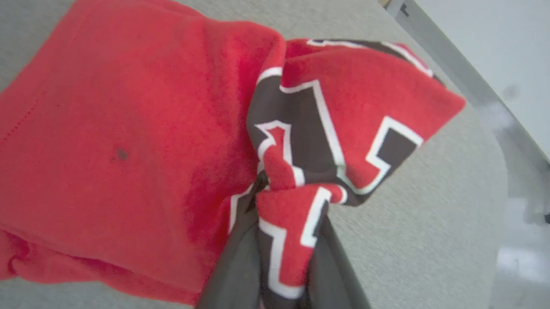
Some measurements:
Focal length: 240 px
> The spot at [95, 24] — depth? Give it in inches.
about 5.2 in
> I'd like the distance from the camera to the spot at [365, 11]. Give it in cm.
about 27.5 cm
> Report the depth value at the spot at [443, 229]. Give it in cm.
about 25.3 cm
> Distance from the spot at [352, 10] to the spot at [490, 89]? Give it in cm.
about 98.3 cm
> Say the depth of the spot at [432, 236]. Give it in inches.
about 9.6 in
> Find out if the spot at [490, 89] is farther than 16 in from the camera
yes
